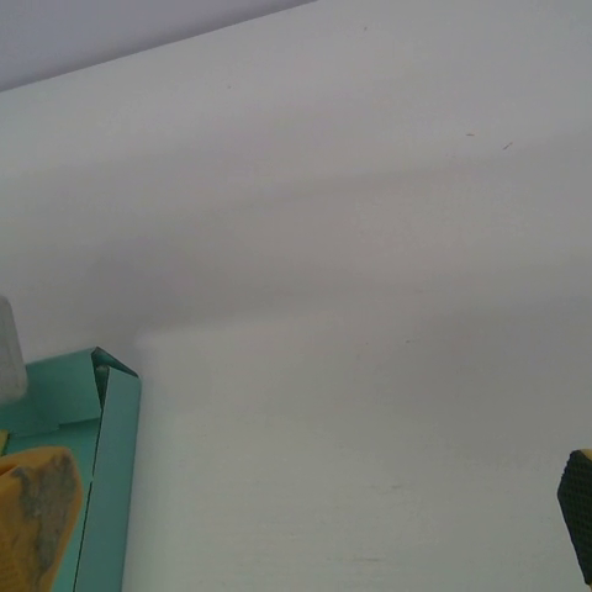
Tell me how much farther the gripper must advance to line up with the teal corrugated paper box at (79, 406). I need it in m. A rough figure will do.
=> approximately 0.16 meters
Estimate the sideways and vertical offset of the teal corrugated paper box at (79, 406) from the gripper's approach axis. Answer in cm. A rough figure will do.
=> left: 15 centimeters, then down: 12 centimeters
